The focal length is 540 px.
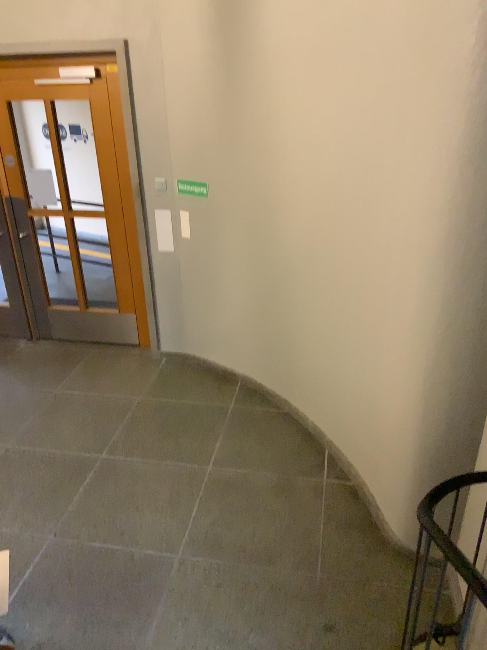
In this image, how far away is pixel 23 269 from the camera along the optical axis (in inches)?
186

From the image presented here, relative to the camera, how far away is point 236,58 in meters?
3.35

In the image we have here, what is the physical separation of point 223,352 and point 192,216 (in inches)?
44.0

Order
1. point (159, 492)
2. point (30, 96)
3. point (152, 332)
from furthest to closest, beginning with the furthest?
point (152, 332)
point (30, 96)
point (159, 492)

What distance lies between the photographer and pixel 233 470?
339cm

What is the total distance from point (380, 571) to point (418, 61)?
7.64 ft

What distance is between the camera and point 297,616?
248 cm

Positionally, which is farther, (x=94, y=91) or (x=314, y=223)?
(x=94, y=91)

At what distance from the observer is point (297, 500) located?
10.3 ft

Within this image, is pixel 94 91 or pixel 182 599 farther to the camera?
pixel 94 91

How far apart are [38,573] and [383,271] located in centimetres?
229

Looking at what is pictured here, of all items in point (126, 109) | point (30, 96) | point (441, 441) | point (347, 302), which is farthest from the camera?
point (30, 96)

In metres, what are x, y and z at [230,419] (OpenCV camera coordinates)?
(-0.08, 0.73, 3.87)

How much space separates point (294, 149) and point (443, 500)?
2.04 m

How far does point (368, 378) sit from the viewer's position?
2926 mm

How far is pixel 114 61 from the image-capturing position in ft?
12.4

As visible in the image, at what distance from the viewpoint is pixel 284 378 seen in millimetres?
3889

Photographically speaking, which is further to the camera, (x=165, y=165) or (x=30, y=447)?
(x=165, y=165)

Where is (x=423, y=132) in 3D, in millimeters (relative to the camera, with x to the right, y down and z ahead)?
(712, -730, 2115)

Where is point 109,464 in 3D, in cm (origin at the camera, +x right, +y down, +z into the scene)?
(-86, 94, 346)

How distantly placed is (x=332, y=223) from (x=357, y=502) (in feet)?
5.22

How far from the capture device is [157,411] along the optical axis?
3.98 metres

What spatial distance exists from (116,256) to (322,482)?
249 centimetres
